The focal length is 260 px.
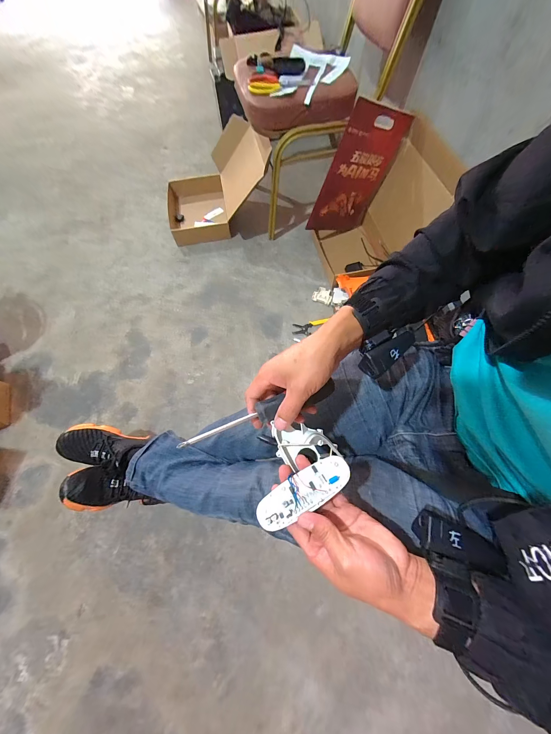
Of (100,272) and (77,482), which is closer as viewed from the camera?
(77,482)

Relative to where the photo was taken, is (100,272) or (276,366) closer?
(276,366)

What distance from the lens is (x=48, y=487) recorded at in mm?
779

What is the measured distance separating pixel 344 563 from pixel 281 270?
1.021 meters

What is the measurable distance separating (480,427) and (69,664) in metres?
1.053

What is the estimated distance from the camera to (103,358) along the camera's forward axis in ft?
3.084

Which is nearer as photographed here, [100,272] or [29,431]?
[29,431]

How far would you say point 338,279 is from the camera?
973 millimetres

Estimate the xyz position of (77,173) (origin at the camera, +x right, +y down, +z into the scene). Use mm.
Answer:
(-907, -889, 1180)

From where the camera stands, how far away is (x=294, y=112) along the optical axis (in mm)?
712

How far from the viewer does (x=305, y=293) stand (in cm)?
104.3

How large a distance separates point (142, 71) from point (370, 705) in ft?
8.498

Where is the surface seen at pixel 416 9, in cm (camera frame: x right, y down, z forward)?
(37.0, -93.9, 67.6)

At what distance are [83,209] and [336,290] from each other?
1198 mm

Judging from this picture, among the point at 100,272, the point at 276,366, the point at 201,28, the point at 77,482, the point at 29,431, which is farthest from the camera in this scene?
the point at 201,28

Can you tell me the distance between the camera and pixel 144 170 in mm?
1206

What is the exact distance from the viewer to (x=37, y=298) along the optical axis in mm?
1019

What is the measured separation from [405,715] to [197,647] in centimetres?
49.3

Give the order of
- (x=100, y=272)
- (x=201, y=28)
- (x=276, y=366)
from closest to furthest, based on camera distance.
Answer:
(x=276, y=366), (x=100, y=272), (x=201, y=28)

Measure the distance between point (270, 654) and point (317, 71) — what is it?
1.546 m

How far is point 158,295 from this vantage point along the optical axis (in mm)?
1025

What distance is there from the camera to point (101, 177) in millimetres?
1168

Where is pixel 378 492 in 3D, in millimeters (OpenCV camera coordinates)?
(138, 167, 345)
